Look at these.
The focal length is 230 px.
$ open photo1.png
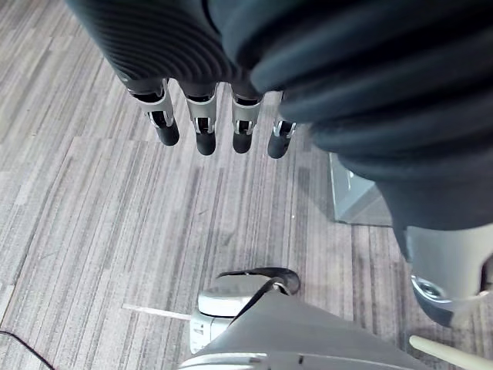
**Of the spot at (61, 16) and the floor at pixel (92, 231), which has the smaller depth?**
The floor at pixel (92, 231)

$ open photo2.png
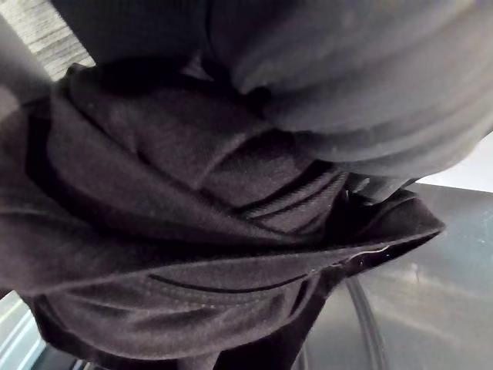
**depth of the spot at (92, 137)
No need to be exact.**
61 millimeters

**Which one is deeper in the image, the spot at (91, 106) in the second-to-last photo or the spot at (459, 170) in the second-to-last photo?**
The spot at (91, 106) in the second-to-last photo

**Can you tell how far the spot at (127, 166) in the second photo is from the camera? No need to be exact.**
63 millimeters

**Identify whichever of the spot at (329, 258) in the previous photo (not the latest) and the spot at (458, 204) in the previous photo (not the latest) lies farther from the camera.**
The spot at (329, 258) in the previous photo (not the latest)

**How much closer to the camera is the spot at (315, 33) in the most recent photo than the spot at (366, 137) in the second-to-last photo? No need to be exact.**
26 millimeters

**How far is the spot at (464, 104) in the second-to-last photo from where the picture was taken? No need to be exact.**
61 millimeters

